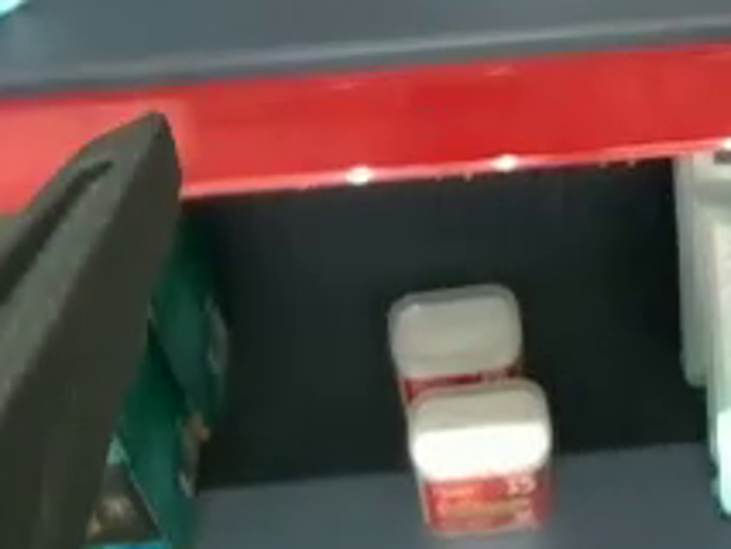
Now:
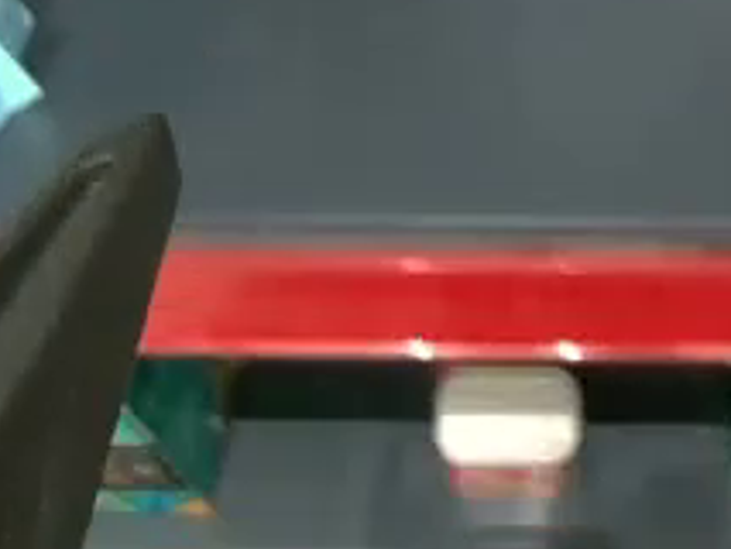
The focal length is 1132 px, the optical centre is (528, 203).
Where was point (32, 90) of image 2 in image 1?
out of view
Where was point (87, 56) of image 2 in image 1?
out of view
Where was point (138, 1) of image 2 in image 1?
out of view
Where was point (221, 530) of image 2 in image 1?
out of view
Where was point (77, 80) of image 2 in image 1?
out of view
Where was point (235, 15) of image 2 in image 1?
out of view
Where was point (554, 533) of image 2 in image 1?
out of view
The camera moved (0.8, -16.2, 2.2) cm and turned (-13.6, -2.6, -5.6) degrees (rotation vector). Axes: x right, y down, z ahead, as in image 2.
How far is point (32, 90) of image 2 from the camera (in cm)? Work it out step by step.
Same point in image 1: out of view, so can't triangulate
Estimated depth ≈ 38.8 cm
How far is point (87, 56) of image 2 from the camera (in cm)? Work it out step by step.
Same point in image 1: out of view, so can't triangulate
Estimated depth ≈ 40.2 cm
